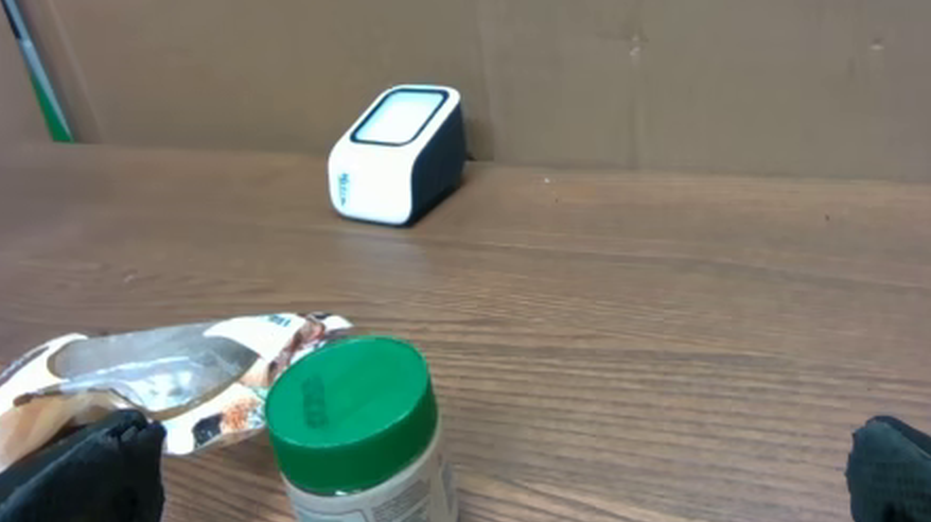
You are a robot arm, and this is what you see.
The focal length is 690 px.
Relative to the jaws, the side-to-side position of the green-lidded jar is 6.6cm to the left.
The fingertips would draw even with the green-lidded jar after a forward move of 13.4cm.
